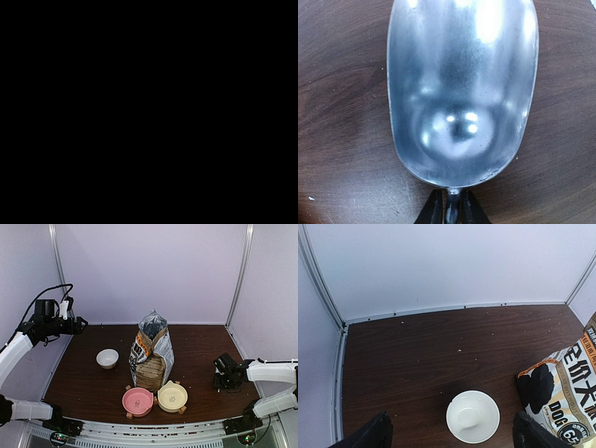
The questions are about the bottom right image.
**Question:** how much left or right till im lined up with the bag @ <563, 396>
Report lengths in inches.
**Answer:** right: 8 in

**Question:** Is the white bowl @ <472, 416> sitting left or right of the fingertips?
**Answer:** right

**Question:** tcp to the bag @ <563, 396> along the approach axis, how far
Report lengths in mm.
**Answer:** approx. 102 mm

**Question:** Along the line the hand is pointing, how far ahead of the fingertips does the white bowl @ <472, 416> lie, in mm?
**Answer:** approx. 177 mm

